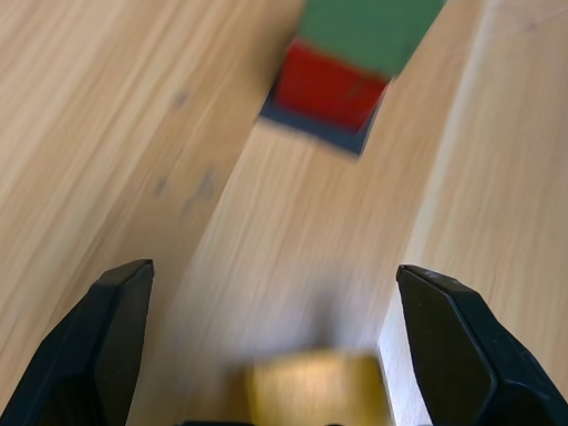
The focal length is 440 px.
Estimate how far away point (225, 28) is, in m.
0.20
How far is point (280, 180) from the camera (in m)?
0.18
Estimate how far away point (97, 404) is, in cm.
7.9
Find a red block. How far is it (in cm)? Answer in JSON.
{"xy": [322, 89], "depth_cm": 17.3}
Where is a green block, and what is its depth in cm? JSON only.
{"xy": [372, 29], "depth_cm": 14.1}
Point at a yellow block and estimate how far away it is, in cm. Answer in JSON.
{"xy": [303, 393], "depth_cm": 12.5}
